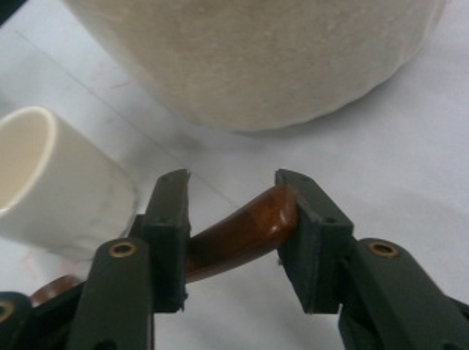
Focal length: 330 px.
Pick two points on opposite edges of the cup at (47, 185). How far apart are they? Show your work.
Actual size ~ 5.8 cm
Opposite edges: (30, 242), (67, 124)
Apparent size = sqrt((67 - 30)**2 + (242 - 124)**2) = 124 px
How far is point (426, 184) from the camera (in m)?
0.133
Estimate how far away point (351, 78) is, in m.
0.129
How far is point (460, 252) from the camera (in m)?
0.119
